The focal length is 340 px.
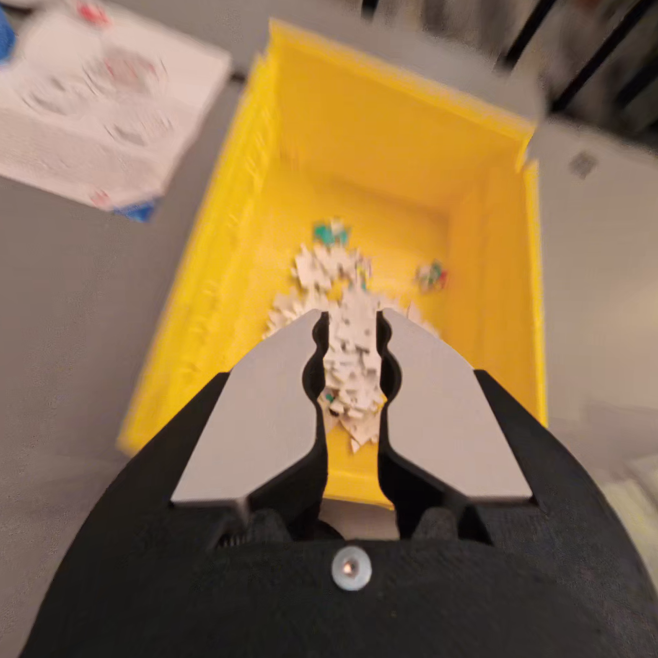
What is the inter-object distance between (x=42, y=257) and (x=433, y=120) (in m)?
0.316

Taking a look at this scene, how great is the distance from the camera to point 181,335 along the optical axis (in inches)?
7.02

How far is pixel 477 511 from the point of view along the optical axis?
0.193ft

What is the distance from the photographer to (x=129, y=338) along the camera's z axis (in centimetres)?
26.1

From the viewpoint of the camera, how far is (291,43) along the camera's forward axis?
243 millimetres

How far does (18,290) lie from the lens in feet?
0.846

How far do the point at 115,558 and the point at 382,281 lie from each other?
283 mm

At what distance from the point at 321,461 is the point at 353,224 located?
11.23 inches

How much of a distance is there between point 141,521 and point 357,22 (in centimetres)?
55.5

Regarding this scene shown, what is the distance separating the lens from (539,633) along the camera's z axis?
4.1 cm

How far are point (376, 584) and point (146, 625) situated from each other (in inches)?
1.22

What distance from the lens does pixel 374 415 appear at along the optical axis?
0.269m

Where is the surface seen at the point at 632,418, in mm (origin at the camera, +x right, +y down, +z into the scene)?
(343, 100, 346)

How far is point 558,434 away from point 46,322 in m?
0.441

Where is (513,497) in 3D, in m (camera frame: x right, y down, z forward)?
(0.035, 0.032, 0.060)

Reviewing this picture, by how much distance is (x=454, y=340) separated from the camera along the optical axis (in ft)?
0.955

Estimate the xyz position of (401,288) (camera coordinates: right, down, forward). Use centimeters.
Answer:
(7.3, -3.8, 31.6)

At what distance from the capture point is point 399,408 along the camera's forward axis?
8.1 cm
